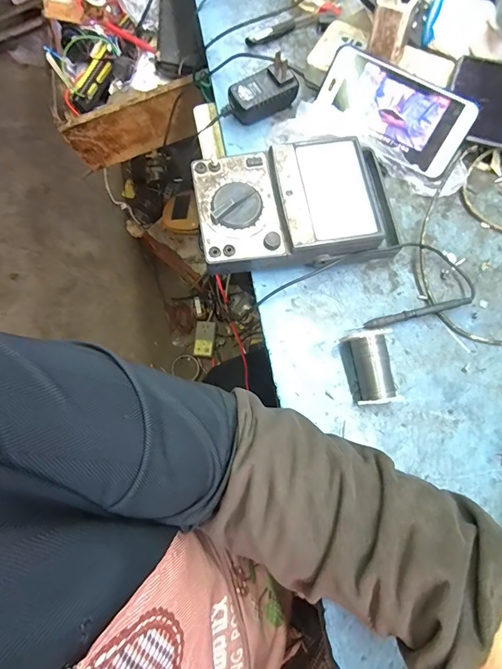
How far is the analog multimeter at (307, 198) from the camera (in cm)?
36.8
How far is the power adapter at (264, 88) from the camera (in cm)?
40.6
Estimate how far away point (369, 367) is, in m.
0.315
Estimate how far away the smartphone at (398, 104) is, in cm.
38.4
